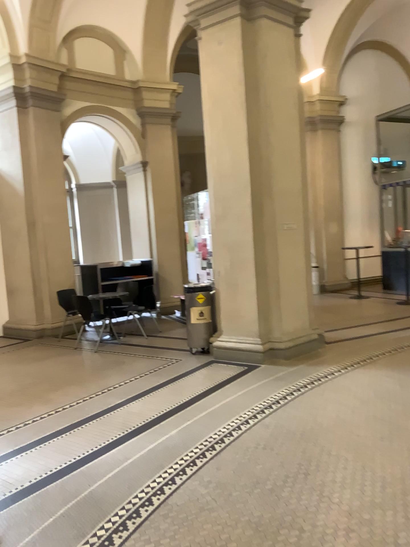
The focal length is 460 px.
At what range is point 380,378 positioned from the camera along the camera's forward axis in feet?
14.7

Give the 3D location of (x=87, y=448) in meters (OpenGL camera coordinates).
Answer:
(-0.87, -1.30, -3.38)

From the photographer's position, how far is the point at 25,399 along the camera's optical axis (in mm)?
4570

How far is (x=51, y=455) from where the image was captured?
10.9 feet

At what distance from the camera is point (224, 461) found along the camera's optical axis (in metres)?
3.04

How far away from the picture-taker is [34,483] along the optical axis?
2930 millimetres

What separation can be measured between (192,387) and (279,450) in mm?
1638

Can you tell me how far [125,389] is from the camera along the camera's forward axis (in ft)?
15.4

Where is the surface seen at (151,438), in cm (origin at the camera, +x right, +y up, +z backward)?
(-41, -127, -350)

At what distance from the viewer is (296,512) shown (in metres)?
2.44

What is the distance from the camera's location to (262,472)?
9.43 ft

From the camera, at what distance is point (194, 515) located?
248cm

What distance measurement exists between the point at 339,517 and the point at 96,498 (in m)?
1.39

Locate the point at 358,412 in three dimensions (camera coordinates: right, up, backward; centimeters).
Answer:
(124, -114, -370)
